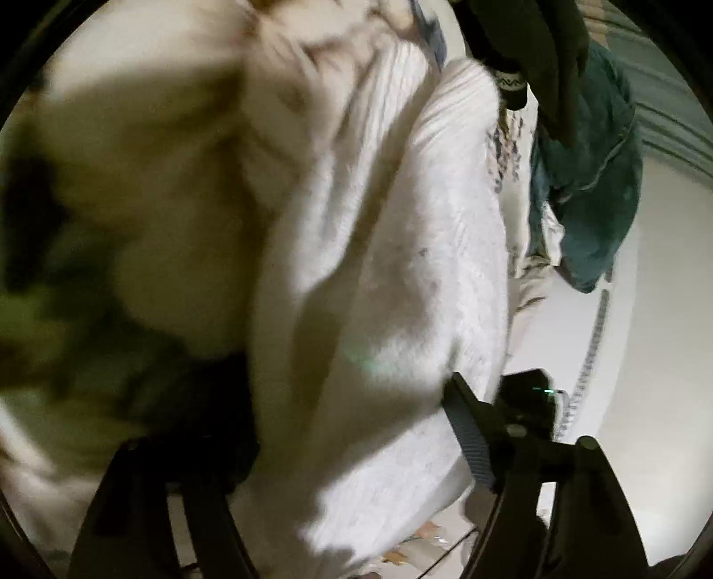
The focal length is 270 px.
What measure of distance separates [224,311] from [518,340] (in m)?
0.670

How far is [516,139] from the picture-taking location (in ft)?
0.911

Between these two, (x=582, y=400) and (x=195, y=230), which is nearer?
(x=195, y=230)

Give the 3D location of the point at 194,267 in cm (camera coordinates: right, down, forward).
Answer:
(-4.3, -0.8, 6.1)

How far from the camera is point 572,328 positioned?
2.328 ft

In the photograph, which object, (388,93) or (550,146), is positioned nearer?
(388,93)

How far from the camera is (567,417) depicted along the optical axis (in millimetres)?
629

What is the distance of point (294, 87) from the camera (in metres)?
0.061

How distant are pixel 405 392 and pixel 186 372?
7.0 centimetres

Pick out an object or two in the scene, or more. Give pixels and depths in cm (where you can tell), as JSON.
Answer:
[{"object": "dark green crumpled cloth", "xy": [592, 186]}, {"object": "black cloth", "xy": [534, 53]}, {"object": "pale floor", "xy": [646, 401]}, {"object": "white ribbed knit garment", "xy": [401, 267], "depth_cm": 9.1}]

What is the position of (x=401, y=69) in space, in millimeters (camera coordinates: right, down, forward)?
(18, -100, 86)

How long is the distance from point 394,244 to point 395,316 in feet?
0.082

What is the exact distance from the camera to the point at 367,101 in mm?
82

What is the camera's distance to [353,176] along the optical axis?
0.085 meters

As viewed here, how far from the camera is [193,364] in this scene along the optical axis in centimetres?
6.7

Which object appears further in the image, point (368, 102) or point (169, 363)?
point (368, 102)

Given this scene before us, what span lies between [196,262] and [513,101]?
12.35 inches

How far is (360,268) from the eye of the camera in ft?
0.298
